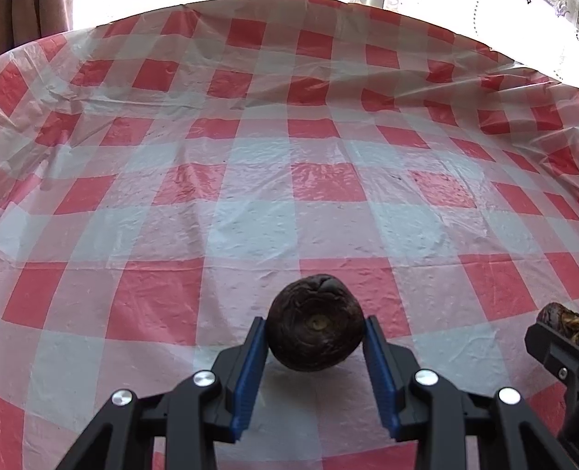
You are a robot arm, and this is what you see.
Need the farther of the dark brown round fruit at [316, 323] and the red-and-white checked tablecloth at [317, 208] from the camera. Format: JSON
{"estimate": "red-and-white checked tablecloth"}

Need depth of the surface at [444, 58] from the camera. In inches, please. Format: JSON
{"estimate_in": 15.3}

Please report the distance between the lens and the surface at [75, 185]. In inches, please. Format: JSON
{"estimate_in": 8.9}

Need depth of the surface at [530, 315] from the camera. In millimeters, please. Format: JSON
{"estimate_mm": 138}

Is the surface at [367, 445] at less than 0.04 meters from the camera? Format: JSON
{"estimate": false}

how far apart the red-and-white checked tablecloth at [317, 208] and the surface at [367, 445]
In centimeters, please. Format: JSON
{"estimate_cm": 15.5}

